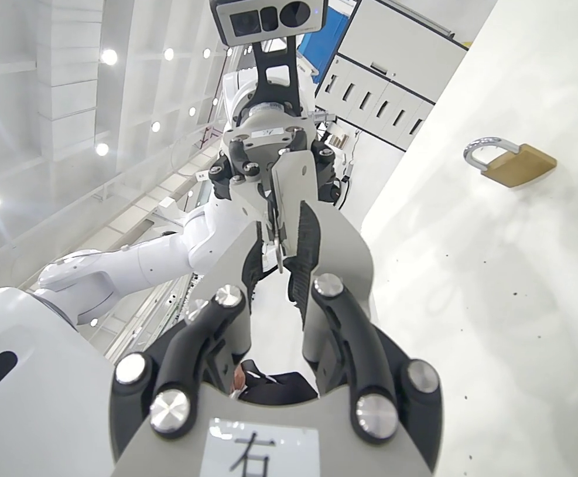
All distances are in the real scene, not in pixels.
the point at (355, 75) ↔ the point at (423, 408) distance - 2.38 m.
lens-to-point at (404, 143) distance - 2.21 m.
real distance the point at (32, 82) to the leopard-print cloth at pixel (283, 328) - Not found.
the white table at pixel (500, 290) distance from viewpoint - 0.24 m.
